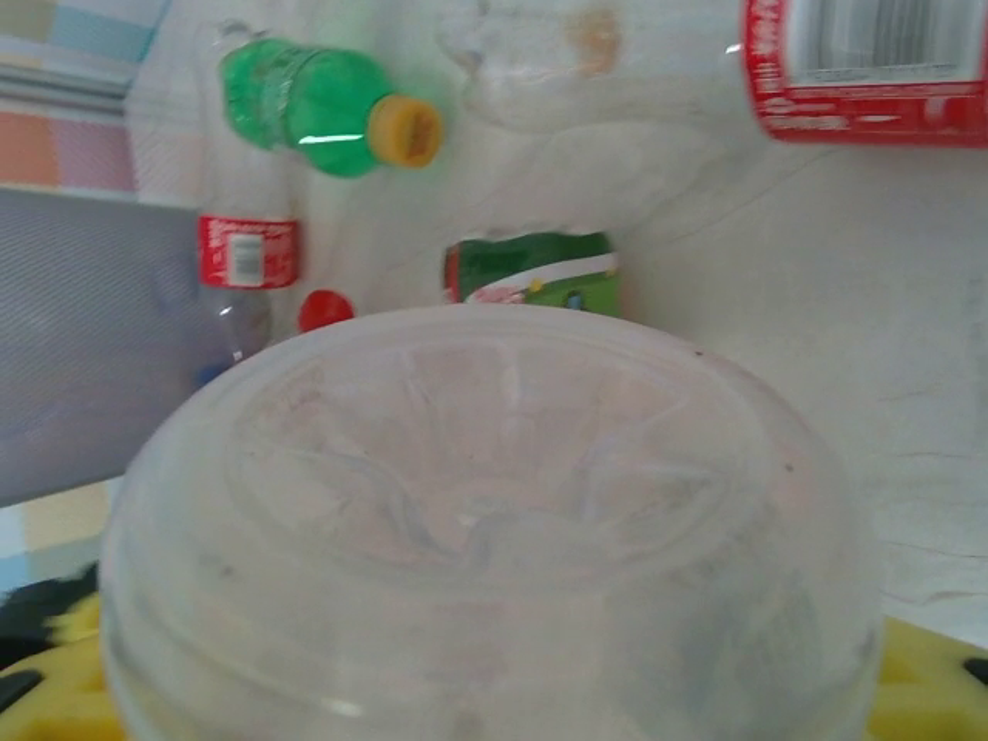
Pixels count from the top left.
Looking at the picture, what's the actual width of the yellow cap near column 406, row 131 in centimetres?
Around 3.3 cm

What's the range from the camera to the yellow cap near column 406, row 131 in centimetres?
Around 26.6 cm

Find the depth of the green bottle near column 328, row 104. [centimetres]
Around 28.3 cm

